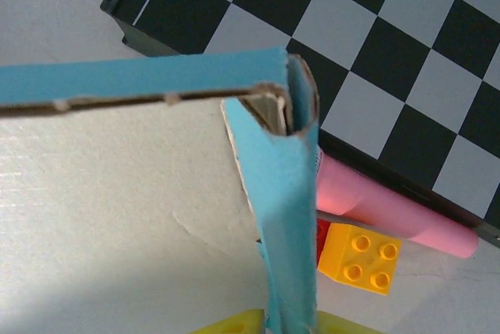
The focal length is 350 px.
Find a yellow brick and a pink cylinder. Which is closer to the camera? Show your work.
Yellow brick: at (358, 259), depth: about 18.8 cm
Pink cylinder: at (394, 215), depth: about 22.1 cm
Depths: 18.8 < 22.1
Answer: yellow brick
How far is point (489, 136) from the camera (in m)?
0.22
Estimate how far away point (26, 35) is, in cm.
22.1
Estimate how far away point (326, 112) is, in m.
0.21
